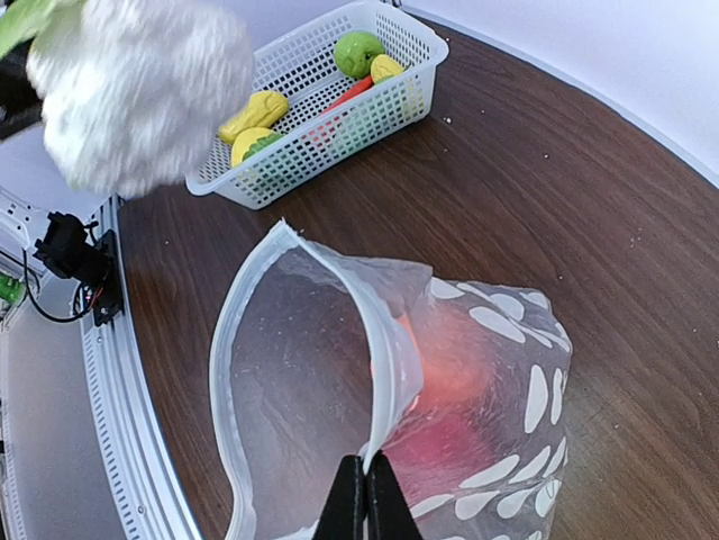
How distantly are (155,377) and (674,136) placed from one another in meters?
0.734

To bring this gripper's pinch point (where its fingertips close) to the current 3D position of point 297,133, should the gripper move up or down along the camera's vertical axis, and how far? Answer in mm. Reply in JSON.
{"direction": "up", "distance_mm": 195}

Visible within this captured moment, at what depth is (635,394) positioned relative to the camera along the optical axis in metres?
0.262

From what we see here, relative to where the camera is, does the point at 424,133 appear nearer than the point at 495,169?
No

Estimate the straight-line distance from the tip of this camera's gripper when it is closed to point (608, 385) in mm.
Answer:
282

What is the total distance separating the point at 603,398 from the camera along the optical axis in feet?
0.891

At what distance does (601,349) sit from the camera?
29.1cm

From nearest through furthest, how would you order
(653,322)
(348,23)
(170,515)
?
(653,322) → (170,515) → (348,23)

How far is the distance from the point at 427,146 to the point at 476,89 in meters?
0.129

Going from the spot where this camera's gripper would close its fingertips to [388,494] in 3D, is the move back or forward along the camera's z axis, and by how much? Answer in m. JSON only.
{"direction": "back", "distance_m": 0.021}

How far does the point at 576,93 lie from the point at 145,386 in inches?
27.39

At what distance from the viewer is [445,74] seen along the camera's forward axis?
512mm

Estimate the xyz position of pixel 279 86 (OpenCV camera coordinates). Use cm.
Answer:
(-13.9, -29.3, 56.0)

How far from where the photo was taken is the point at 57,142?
122 millimetres

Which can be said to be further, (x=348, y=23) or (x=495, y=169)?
(x=348, y=23)

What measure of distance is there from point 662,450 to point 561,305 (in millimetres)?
168

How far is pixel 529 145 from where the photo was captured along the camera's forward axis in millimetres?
410

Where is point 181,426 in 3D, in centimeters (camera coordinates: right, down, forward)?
(-21.6, 18.7, 38.7)

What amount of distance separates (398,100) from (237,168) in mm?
199

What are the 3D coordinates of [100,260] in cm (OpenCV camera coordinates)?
(-43.7, -1.2, 52.6)

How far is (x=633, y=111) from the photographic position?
38.5cm

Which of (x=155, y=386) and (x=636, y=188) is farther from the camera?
(x=155, y=386)

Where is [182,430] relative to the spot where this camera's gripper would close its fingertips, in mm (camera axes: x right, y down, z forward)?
(-216, 136, 292)

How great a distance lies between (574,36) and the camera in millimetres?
395

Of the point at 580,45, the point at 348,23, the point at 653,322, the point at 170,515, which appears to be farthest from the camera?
the point at 348,23

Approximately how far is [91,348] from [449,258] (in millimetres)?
557

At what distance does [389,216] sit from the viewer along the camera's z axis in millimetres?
426
